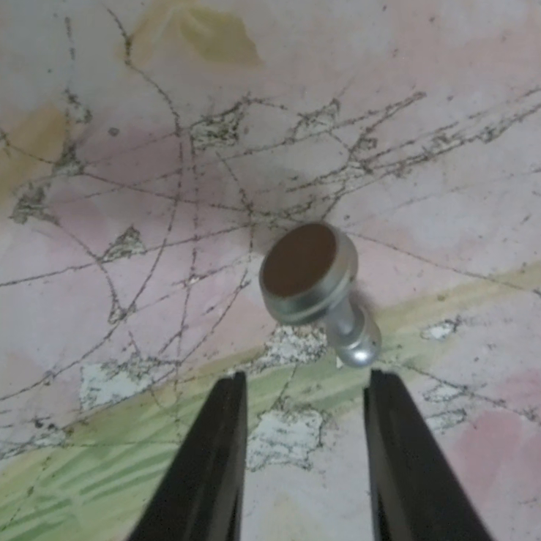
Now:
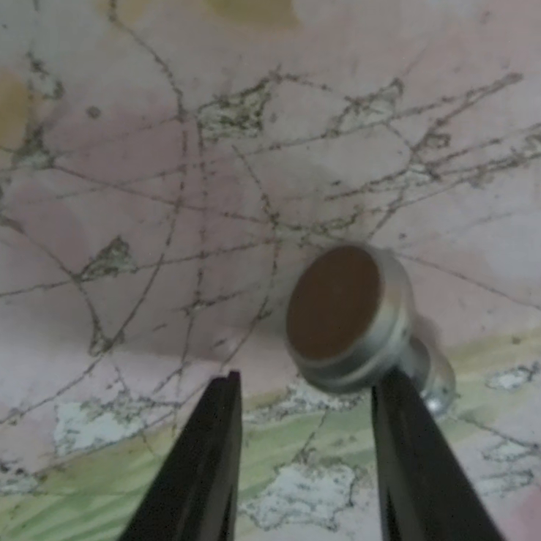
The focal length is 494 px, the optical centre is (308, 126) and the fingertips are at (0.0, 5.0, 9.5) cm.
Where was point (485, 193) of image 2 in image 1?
[406, 182]
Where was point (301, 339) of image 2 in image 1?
[270, 292]
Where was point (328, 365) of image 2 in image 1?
[286, 303]
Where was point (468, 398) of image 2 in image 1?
[407, 348]
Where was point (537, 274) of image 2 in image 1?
[452, 244]
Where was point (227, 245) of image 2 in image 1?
[214, 229]
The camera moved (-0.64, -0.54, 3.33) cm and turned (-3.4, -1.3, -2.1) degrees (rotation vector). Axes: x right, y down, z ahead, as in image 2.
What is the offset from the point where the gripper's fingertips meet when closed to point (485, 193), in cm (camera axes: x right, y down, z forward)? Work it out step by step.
In image 1: (406, 182)
Lens distortion: small
Without the rotation = (406, 182) rotated by (3.4, 1.3, 2.1) degrees = (416, 156)
Parallax in x = 416 - 485 = -69 px
Pixels from centre = 416 - 308 = 108 px
Depth = (focal length · move right - pixels from centre · move ahead) / parallax = (494 · (-0.64) - 108 · 3.33) / (-69) = (-316.16 - 359.64) / (-69) = -675.8 / (-69) = 9.8 cm
Right of the camera = (x - centre x) · depth / focal length = (485 - 308) · 9.8 / 494 = 3.5 cm
Down from the camera = (y - centre y) · depth / focal length = (193 - 126) · 9.8 / 494 = 1.3 cm
Offset = (right, down, depth) - fingertips = (3.5, 1.3, 9.8) - (0.0, 5.0, 9.5) = (3.5, -3.7, 0.3) cm
Would the fingertips close on that exact spot? no
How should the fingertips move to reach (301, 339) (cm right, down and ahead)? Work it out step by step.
In image 1: (270, 292)
Lens distortion: small
Without the rotation = (270, 292) rotated by (3.4, 1.3, 2.1) degrees = (276, 258)
Parallax in y = 258 - 339 = -81 px
Pixels from centre = 258 - 126 = 132 px
Depth = (focal length · move down - pixels from centre · move ahead) / parallax = (494 · (-0.54) - 132 · 3.33) / (-81) = (-266.76 - 439.56) / (-81) = -706.32 / (-81) = 8.7 cm
Right of the camera ≈ -0.1 cm
Down from the camera ≈ 3.5 cm
Offset = (right, down, depth) - fingertips = (-0.1, 3.5, 8.7) - (0.0, 5.0, 9.5) = (-0.1, -1.5, -0.8) cm
Would the fingertips close on that exact spot? maybe
